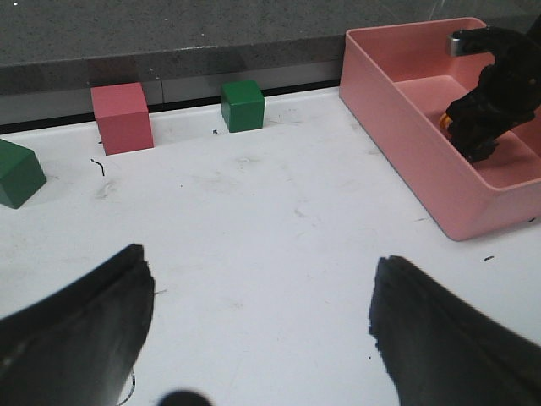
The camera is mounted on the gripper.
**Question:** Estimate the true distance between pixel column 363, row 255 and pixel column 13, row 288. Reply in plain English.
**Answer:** The distance is about 34.7 cm.

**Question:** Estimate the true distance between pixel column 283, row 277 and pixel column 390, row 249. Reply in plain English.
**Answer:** The distance is about 12.7 cm.

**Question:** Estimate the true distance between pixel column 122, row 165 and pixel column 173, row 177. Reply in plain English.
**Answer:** The distance is about 6.5 cm.

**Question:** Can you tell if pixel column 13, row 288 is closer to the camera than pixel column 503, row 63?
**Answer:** yes

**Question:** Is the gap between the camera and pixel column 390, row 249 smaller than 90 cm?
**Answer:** yes

